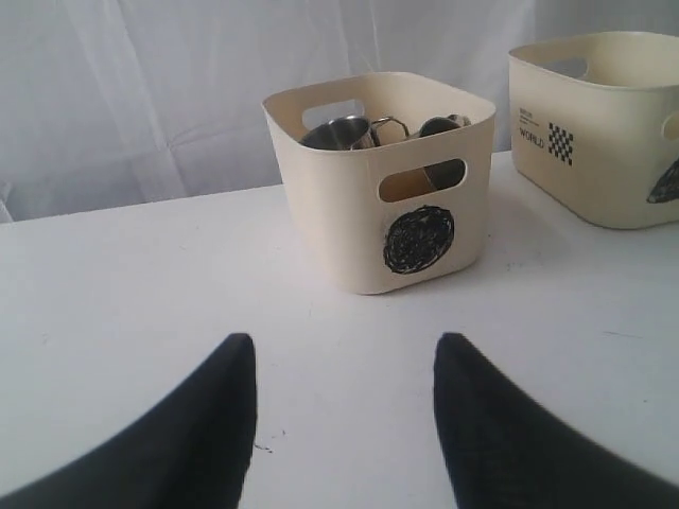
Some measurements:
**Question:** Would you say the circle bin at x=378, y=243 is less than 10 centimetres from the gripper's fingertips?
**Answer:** Nope.

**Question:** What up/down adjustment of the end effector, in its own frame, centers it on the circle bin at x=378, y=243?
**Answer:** Down by 9.1 centimetres.

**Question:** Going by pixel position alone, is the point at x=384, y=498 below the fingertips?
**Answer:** Yep.

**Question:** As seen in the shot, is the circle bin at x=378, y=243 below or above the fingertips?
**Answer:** Above.

